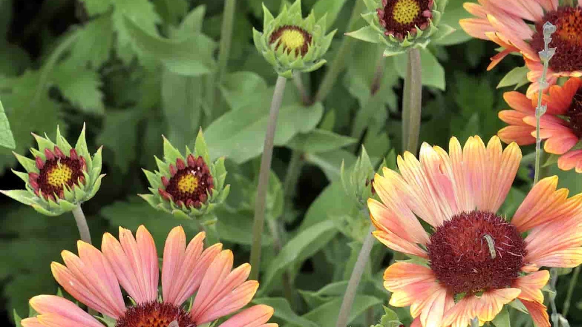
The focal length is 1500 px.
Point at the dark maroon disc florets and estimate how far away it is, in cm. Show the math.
Location: (476, 253)
Opposite edges: (428, 257), (524, 247)
Size in pixels = √((524 − 428)² + (257 − 247)²) = 97 px
Physical size ≈ 2.9 cm
Distance from the camera = focal length × physical size ÷ size in pixels = 1500 × 2.9 ÷ 97 = 44.8 cm
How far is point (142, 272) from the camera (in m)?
0.452
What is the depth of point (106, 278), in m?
0.447
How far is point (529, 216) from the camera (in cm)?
45.6
